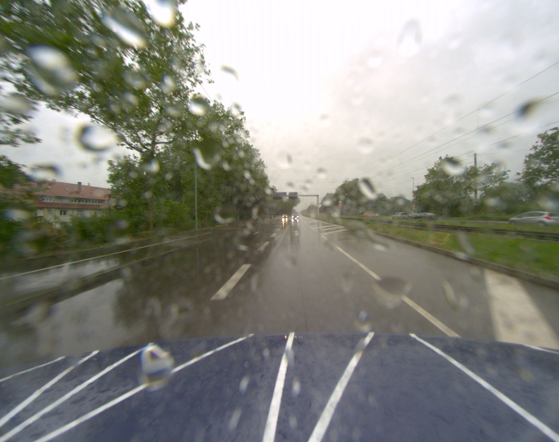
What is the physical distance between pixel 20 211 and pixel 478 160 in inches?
2113

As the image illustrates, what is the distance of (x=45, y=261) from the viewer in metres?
9.16

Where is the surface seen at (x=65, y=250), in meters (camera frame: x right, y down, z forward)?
(-8.95, 1.25, 10.47)

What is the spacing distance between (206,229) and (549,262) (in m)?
23.1

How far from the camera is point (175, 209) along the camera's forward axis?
20.5 meters

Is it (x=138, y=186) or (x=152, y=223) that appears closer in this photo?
(x=152, y=223)

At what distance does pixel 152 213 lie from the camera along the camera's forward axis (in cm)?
1677

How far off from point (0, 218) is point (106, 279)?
14.6ft

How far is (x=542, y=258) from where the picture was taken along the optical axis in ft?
17.5

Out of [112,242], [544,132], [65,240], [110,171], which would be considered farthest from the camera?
[544,132]

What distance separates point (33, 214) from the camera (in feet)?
26.5

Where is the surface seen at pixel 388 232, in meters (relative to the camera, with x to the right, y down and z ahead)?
(6.49, 0.70, 13.58)

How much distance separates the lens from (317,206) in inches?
2393

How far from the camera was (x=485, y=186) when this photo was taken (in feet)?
115

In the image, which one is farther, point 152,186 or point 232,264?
point 152,186

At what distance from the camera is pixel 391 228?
16.1 meters

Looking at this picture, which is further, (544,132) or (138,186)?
(544,132)

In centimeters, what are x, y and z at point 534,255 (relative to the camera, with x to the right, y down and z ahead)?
(648, 88, 561)

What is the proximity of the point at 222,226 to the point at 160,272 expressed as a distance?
2214 cm

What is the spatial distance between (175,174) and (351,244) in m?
33.8

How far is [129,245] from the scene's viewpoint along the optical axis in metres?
13.1

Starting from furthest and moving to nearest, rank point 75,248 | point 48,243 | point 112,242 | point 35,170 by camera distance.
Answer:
point 112,242 > point 75,248 > point 48,243 > point 35,170

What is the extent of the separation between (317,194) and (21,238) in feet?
183
